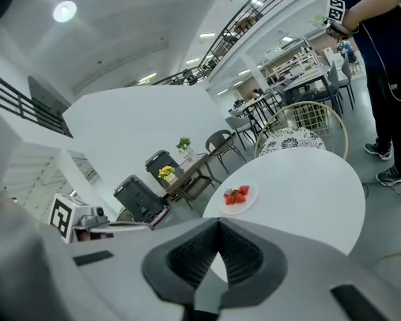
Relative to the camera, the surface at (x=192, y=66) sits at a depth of 225.8 in.
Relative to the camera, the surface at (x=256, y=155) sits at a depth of 29.4 in.
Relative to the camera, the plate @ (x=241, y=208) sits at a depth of 13.6 in.
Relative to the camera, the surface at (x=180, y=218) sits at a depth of 76.3 in.
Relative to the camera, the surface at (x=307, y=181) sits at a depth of 9.7 in.
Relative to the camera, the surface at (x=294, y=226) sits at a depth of 7.4 in.
